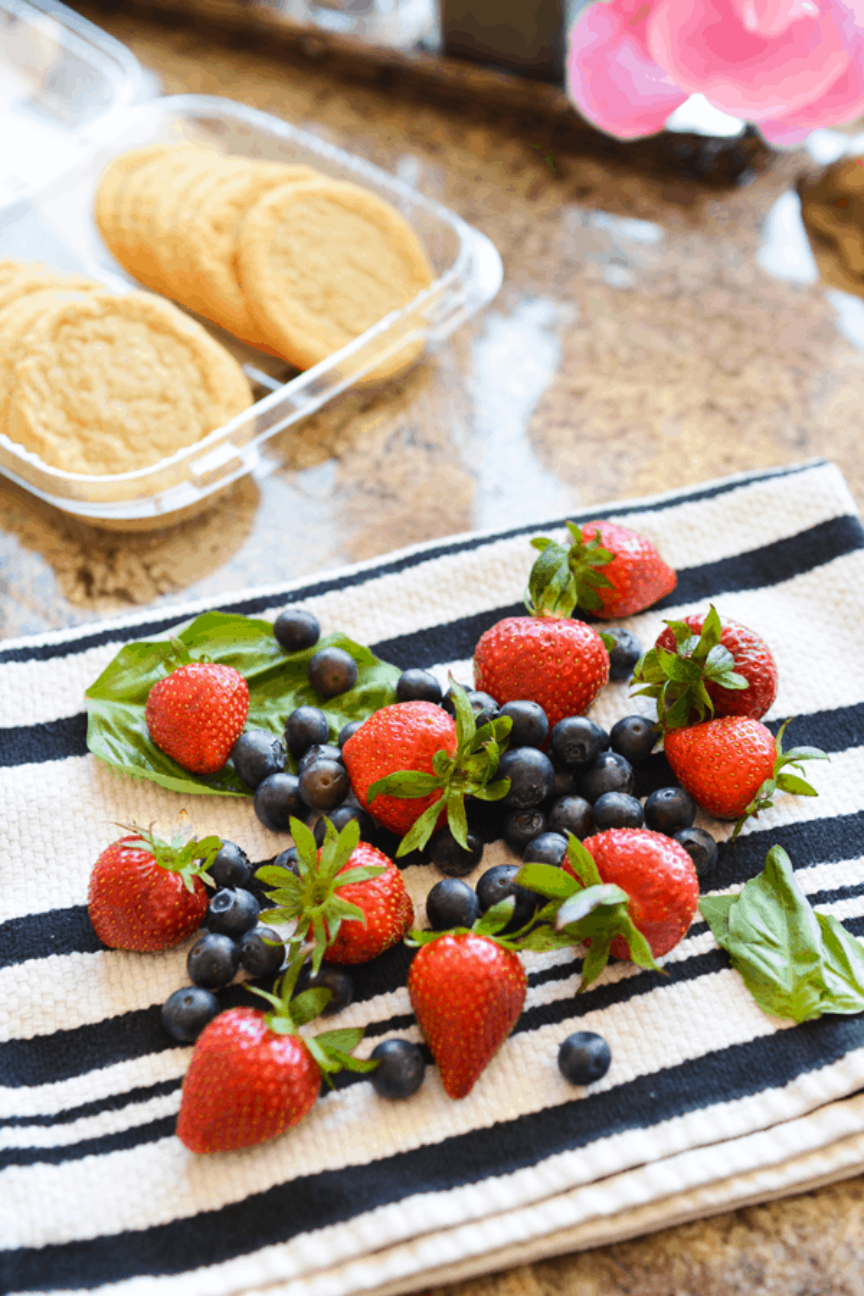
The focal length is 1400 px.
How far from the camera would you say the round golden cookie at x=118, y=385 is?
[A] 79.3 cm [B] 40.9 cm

B

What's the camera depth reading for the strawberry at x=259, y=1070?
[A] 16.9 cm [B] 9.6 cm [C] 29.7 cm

C

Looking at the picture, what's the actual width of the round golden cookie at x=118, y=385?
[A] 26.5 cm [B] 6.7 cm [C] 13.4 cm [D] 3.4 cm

B

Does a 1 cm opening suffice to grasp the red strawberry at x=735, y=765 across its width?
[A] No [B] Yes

A

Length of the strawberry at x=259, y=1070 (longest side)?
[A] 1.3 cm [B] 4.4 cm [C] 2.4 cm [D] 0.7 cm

B

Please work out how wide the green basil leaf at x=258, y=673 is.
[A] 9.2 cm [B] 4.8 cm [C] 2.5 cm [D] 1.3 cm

B

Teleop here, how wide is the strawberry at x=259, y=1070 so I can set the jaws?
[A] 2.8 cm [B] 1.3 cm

A

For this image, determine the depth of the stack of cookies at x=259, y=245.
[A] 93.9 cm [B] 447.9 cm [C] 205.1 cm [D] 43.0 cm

D

